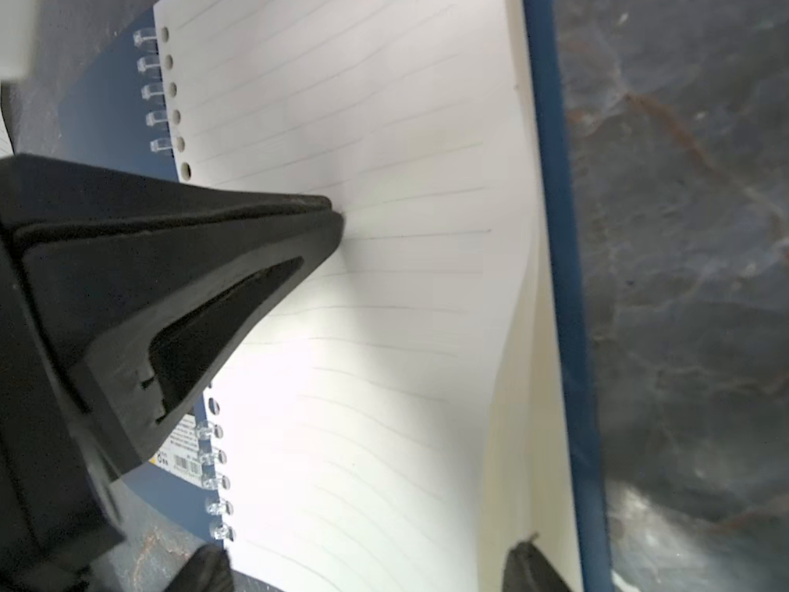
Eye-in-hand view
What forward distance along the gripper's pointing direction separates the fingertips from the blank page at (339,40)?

3.6 inches.

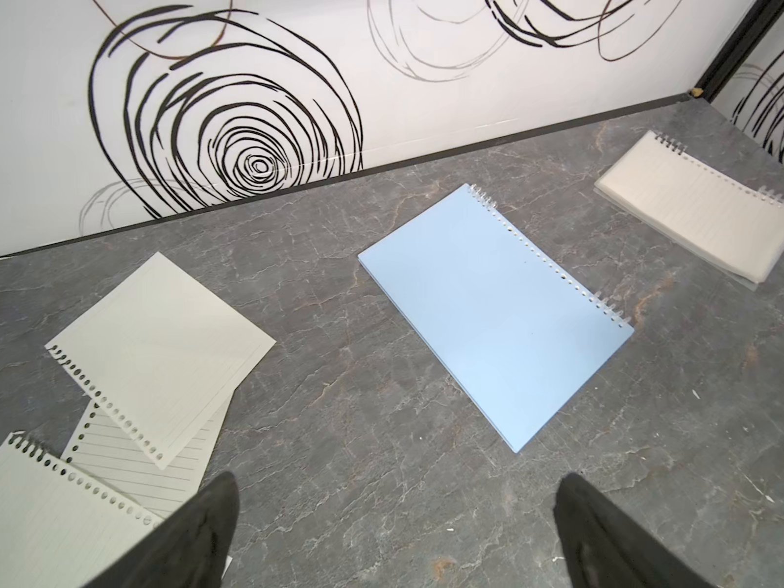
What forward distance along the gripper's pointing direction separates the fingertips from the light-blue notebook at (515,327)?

9.8 inches.

